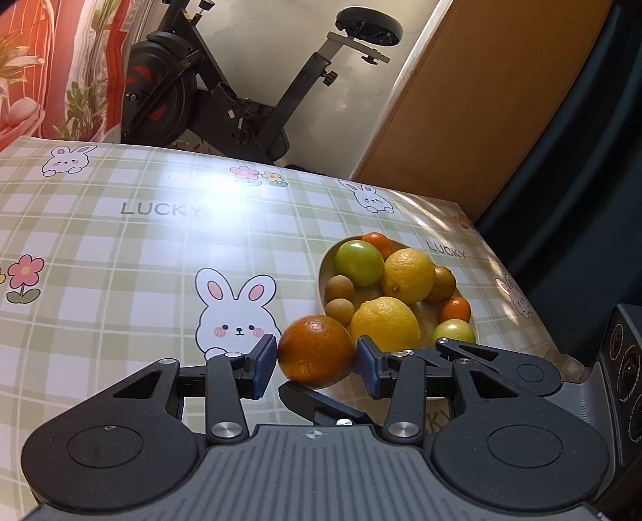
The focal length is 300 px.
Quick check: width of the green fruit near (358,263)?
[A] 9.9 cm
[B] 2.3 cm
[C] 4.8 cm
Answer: C
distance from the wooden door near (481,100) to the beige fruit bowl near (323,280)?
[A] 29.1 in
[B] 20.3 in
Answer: B
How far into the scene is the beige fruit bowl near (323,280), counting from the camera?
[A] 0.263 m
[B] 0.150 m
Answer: A
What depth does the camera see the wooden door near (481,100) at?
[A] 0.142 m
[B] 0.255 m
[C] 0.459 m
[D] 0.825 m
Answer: C
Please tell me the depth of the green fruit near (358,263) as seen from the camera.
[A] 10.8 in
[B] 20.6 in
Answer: A
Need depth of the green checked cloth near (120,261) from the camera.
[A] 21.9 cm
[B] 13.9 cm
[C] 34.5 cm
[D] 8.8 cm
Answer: A
